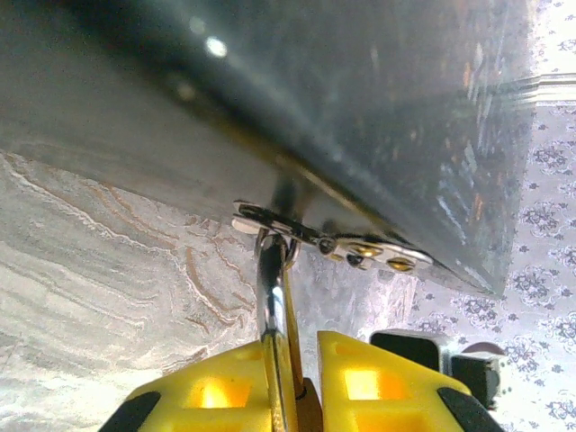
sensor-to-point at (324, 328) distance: 27.0 cm
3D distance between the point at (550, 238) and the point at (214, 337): 62.3 cm
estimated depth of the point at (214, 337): 16.2 cm
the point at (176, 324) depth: 14.1 cm
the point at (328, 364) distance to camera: 7.0 cm
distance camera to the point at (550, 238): 57.8 cm
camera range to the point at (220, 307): 16.2 cm
